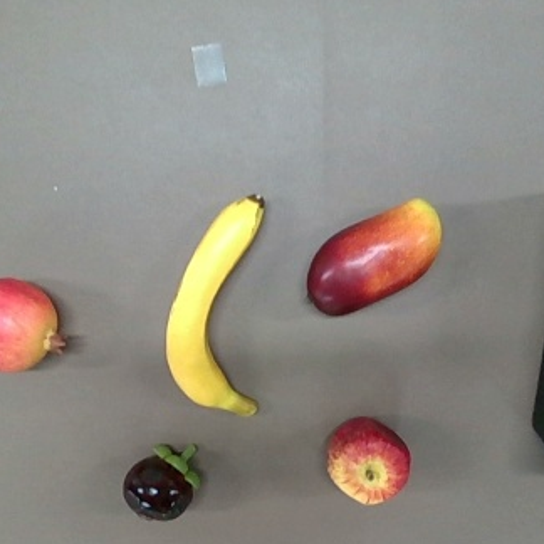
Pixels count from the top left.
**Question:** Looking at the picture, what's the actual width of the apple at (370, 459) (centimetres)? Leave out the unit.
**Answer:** 7.5

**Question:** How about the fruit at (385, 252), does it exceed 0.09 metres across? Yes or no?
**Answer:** No

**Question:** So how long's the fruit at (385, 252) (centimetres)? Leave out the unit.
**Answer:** 11.5

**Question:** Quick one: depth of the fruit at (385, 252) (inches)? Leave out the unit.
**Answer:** 19.8

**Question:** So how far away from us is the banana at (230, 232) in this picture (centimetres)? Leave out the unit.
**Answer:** 52.6

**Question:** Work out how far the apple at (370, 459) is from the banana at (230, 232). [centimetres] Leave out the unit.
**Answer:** 21.8

